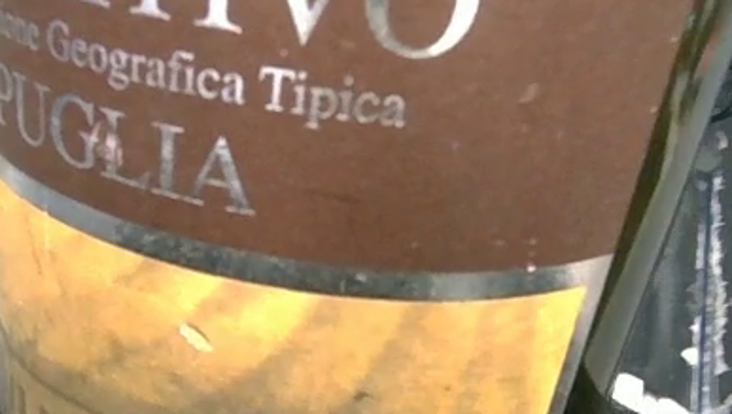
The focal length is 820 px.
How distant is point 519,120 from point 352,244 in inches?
0.59

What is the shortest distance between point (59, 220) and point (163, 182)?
11mm

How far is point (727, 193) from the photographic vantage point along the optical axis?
0.31 metres

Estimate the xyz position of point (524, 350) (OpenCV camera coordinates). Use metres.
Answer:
(0.013, 0.012, 0.070)

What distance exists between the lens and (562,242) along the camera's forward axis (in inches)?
2.64

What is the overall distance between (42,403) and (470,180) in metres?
0.05

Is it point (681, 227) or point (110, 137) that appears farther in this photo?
point (681, 227)

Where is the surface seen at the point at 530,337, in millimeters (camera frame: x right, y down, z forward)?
(14, 11, 70)

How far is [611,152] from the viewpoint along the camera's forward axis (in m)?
0.07

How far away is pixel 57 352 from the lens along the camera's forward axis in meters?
0.07

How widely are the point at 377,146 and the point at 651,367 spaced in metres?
0.25

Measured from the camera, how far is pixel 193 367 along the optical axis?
6.5 cm

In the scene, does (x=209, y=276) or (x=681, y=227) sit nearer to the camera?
(x=209, y=276)

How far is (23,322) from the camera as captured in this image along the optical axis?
0.07 m

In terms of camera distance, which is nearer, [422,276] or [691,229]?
[422,276]

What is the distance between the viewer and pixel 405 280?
0.06 m

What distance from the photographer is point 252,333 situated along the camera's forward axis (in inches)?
2.51

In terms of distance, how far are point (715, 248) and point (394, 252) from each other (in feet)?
0.88

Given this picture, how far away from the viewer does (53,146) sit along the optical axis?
63mm

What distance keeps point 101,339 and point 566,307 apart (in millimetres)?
39

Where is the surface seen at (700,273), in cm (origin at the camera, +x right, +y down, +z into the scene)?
(11.7, 2.4, 29.7)
